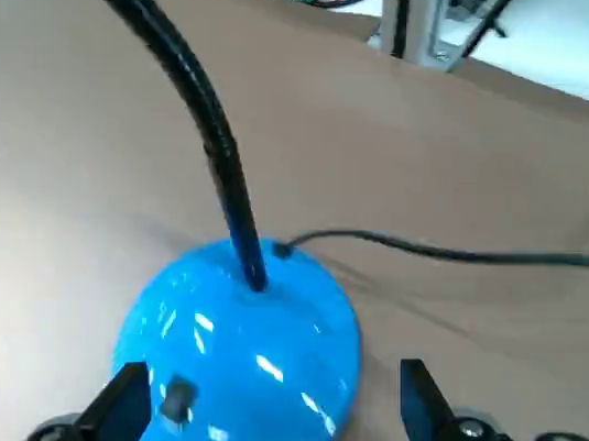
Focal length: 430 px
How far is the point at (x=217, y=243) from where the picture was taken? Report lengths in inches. It's about 11.1 inches away.
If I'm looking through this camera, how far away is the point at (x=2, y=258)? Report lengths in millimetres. Estimated at 304 millimetres.
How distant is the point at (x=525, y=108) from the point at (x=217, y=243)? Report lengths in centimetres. 25.3 centimetres
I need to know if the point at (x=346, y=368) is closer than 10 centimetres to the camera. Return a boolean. false
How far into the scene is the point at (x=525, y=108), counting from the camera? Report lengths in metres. I'd estimate 0.321 metres.
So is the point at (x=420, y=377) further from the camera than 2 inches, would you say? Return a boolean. true
